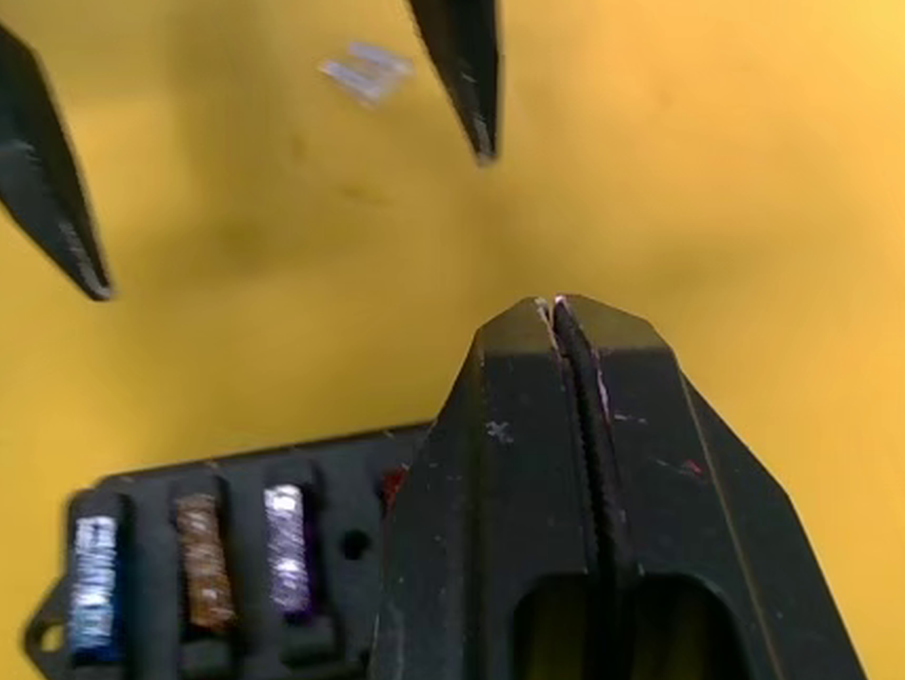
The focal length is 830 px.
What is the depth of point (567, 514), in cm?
6.1
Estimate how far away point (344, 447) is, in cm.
14.3
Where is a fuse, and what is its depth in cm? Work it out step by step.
Position in the image: (211, 613)
Edges: (195, 496), (213, 632)
Size in the image = sqrt((213 - 195)^2 + (632 - 496)^2) = 137 px
Real size ≈ 2.1 cm
Depth = focal length * real size / size in the image = 830 * 2.1 / 137 = 12.7 cm
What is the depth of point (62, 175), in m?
0.14
